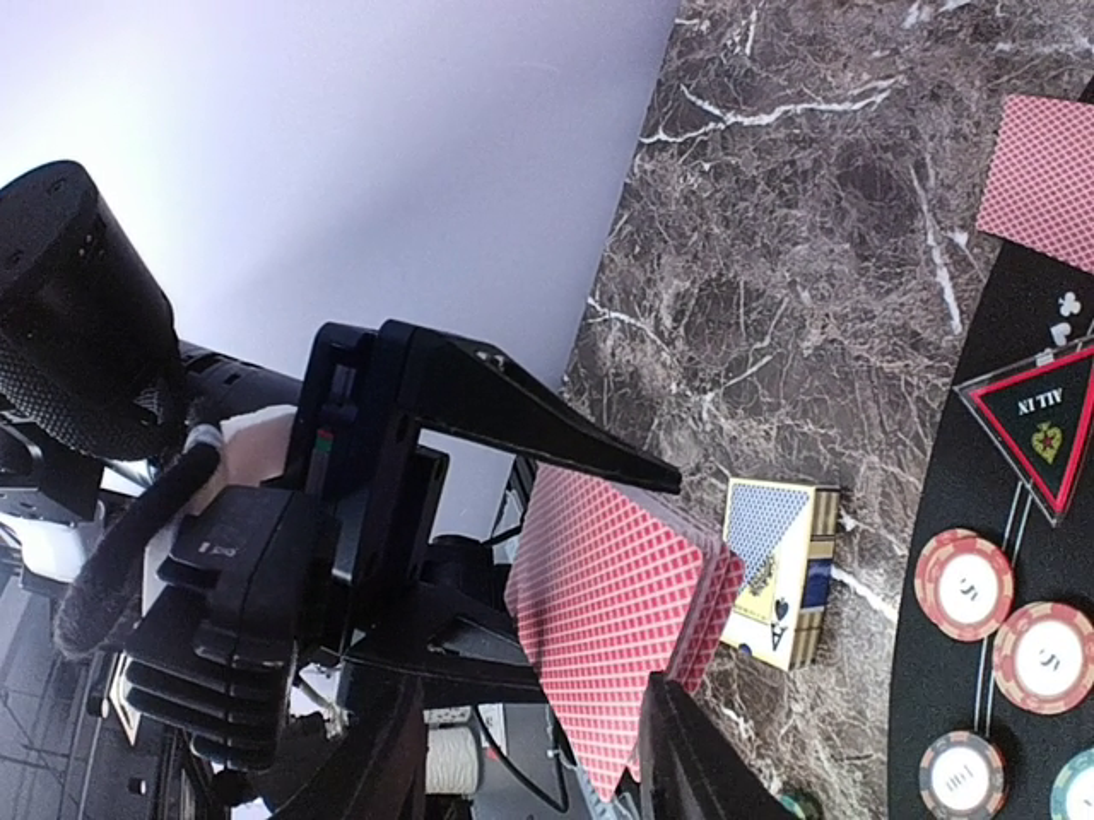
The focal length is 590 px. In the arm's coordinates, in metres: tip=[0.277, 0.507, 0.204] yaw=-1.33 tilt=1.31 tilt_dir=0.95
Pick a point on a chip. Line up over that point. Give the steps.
Chip: at (963, 573)
Spot straight below the gripper: (997, 621)
Offset right in the picture ≈ -0.012 m
Offset up in the picture ≈ 0.021 m
Picture right, in the arm's axes = (cos(yaw), sin(yaw)) = (cos(-1.33), sin(-1.33)) = (0.238, -0.971)
Picture up, in the arm's axes = (-sin(yaw), cos(yaw)) = (0.971, 0.238)
Move = offset right * picture right + offset up * picture up = -0.012 * (0.238, -0.971) + 0.021 * (0.971, 0.238) = (0.018, 0.017) m
Target = tip + move = (0.277, 0.507) + (0.018, 0.017) = (0.295, 0.524) m
Distance to move = sqrt(0.018^2 + 0.017^2) = 0.025 m
Already lined up (within 0.02 m)? 0.025 >= 0.02, so no
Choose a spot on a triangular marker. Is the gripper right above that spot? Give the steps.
Triangular marker: at (1035, 405)
Spot straight below the gripper: (997, 621)
Offset right in the picture ≈ 0.031 m
Offset up in the picture ≈ 0.073 m
Picture right, in the arm's axes = (cos(yaw), sin(yaw)) = (cos(-1.33), sin(-1.33)) = (0.238, -0.971)
Picture up, in the arm's axes = (-sin(yaw), cos(yaw)) = (0.971, 0.238)
Move = offset right * picture right + offset up * picture up = 0.031 * (0.238, -0.971) + 0.073 * (0.971, 0.238) = (0.078, -0.013) m
Target = tip + move = (0.277, 0.507) + (0.078, -0.013) = (0.355, 0.494) m
Distance to move = sqrt(0.078^2 + (-0.013)^2) = 0.079 m
Lined up (within 0.02 m)? 0.079 >= 0.02, so no
